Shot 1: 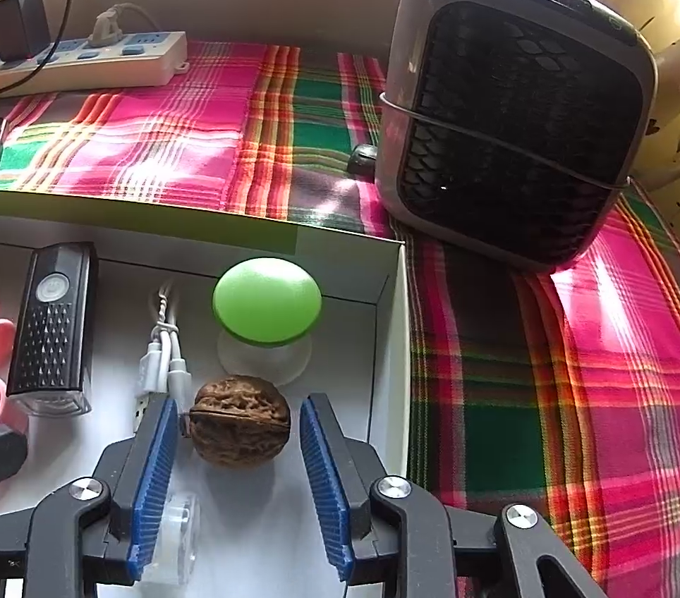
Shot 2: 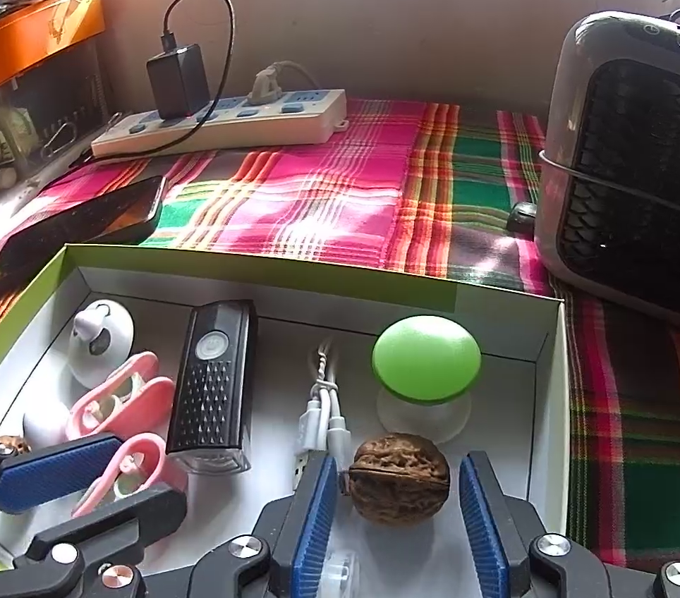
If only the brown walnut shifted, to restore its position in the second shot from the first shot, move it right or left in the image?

right

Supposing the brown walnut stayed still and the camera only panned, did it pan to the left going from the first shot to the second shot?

yes

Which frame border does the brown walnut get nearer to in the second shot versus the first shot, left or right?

right

